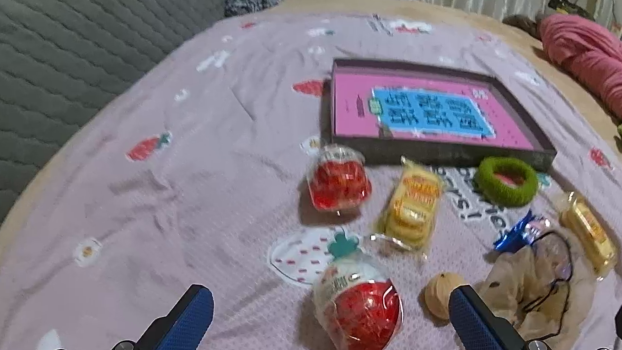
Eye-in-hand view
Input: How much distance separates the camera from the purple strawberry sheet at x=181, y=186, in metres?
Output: 0.262 metres.
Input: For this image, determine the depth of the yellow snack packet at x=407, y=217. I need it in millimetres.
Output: 217 millimetres.
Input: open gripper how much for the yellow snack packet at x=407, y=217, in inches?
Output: 1.6 inches.
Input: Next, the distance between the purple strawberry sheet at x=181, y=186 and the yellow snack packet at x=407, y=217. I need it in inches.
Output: 8.7 inches.
